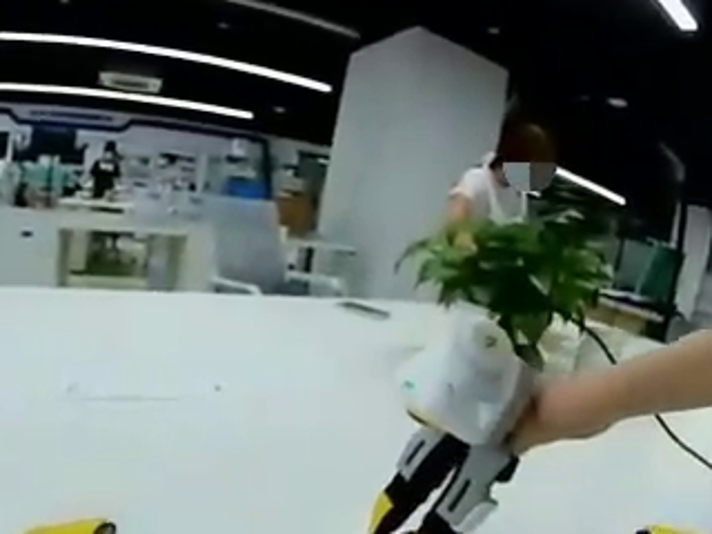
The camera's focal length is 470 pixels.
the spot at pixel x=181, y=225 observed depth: 2469 mm
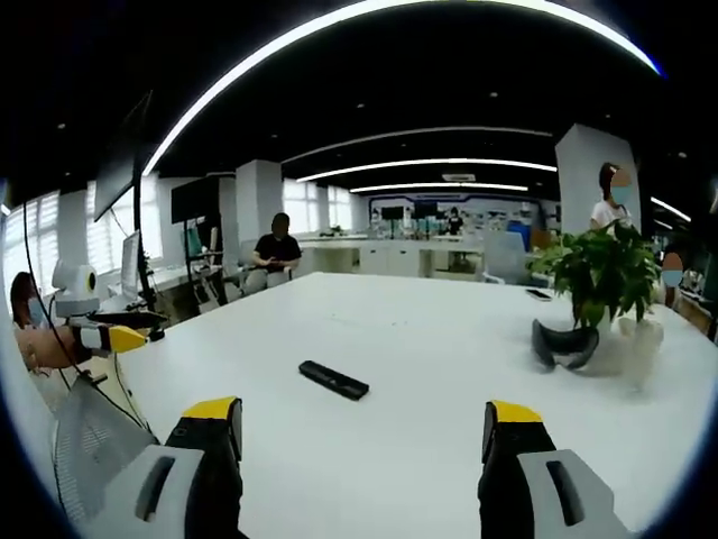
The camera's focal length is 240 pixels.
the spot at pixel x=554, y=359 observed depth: 345 mm
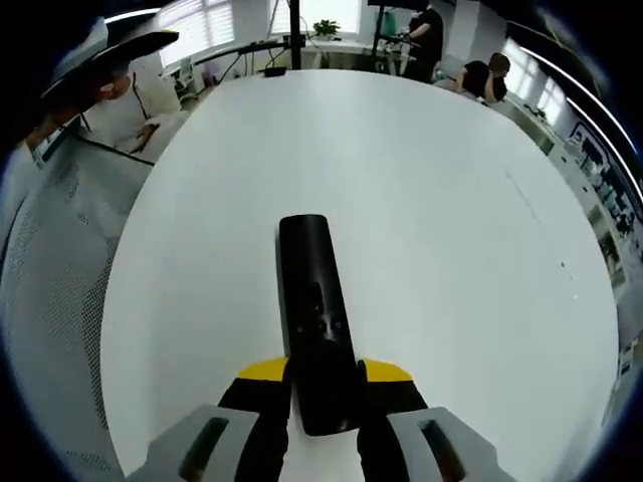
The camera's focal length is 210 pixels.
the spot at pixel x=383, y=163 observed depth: 219 mm
